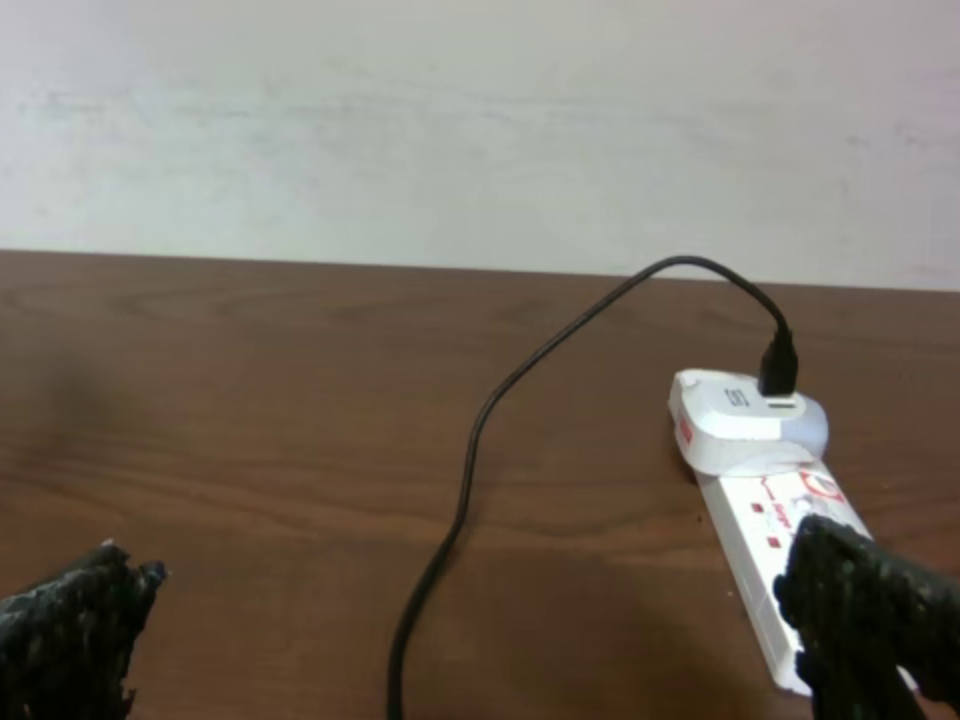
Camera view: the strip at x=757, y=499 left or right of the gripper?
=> Pretty sure it's right.
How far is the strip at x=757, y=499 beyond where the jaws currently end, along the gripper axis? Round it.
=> 7 in or so.
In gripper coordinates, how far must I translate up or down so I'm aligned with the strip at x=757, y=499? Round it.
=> Move 5 in down.
